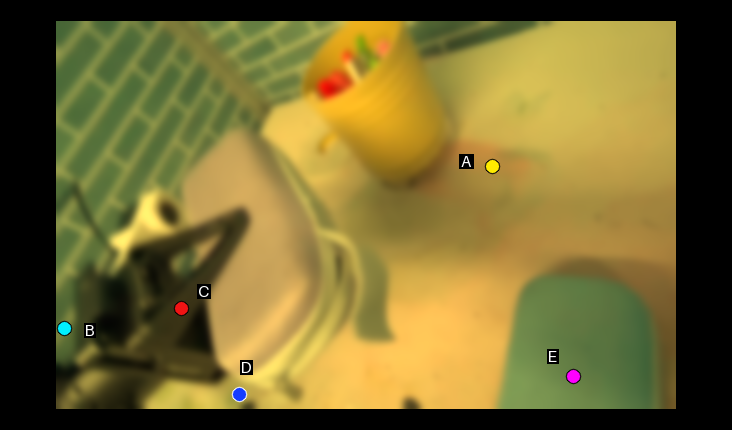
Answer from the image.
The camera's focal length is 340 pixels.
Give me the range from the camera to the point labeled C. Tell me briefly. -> I'd say 171 mm.
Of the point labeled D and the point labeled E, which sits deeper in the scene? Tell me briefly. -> Looks like the point labeled D.
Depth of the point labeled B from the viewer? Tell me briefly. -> Approximately 486 mm.
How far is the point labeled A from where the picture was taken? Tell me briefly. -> Estimated at 387 mm.
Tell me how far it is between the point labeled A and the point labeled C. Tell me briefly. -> Roughly 332 mm in a straight line.
